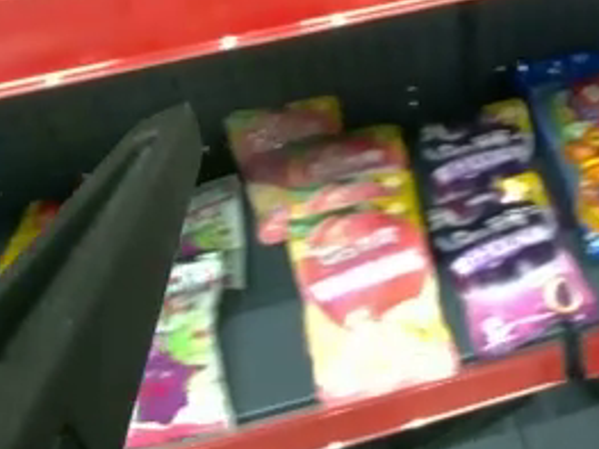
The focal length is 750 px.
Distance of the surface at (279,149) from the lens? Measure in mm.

~754 mm

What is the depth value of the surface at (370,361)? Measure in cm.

~61.5 cm

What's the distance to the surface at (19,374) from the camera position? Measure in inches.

~3.2 in

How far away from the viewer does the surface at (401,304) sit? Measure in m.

~0.627 m

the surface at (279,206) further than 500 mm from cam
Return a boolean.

True

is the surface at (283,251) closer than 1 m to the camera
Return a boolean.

True

